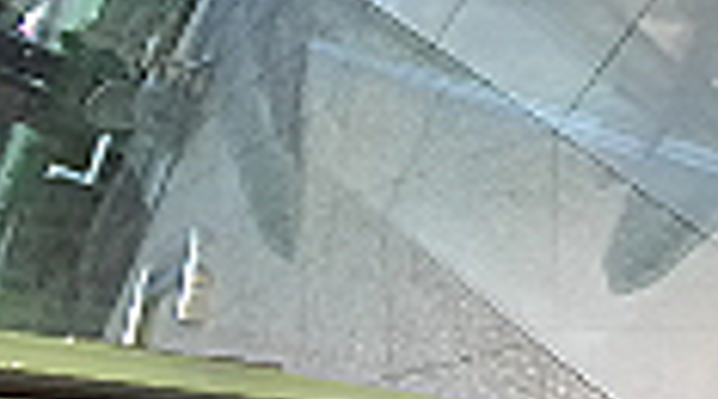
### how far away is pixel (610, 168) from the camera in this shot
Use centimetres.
121.5

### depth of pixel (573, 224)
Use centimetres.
124.1

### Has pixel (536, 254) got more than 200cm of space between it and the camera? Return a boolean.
false

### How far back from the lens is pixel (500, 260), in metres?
1.347

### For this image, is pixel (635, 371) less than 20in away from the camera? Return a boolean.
false

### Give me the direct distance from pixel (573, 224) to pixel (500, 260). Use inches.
7.9

